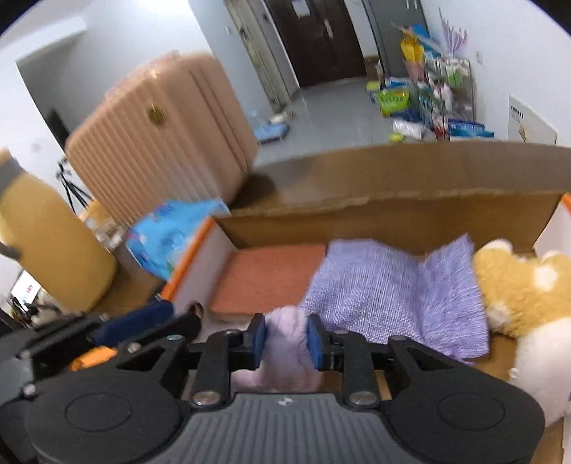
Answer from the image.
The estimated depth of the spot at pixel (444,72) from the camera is 1116 millimetres.
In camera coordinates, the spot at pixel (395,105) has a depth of 2009 millimetres.
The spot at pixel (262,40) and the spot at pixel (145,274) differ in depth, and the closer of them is the spot at pixel (145,274).
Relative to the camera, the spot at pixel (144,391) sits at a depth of 54 millimetres.
